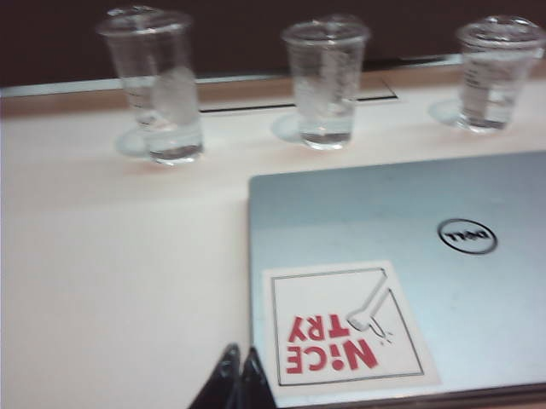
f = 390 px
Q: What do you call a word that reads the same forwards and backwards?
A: A palindrome
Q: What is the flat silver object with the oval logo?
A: It is a closed Dell laptop.
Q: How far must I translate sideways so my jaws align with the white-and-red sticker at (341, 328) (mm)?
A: 44 millimetres right
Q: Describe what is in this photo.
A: A closed silver laptop with a sticker on its lid lies on a white table. Three clear cups stand in a row behind it, and the dark tip of a gripper shows at the bottom edge.
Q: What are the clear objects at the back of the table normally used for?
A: Clear cups like these are normally used for holding or measuring liquids.
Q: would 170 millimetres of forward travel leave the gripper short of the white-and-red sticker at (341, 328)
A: nope
